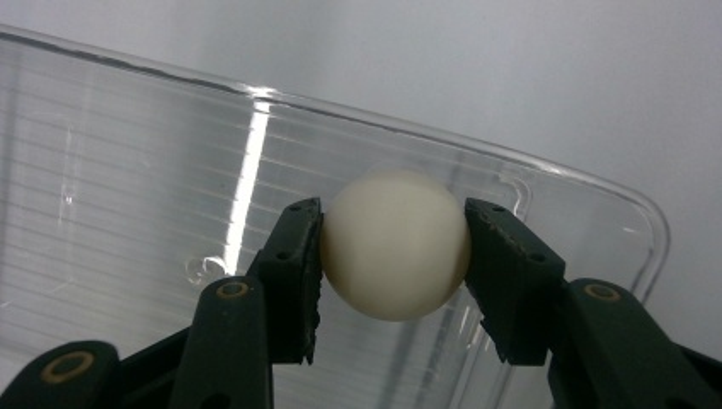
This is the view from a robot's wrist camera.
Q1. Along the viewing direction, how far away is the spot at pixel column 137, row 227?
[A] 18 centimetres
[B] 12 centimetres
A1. [A]

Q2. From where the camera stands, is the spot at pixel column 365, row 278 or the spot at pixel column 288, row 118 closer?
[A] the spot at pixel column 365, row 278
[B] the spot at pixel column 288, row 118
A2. [A]

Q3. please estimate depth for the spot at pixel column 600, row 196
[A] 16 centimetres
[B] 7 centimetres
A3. [A]

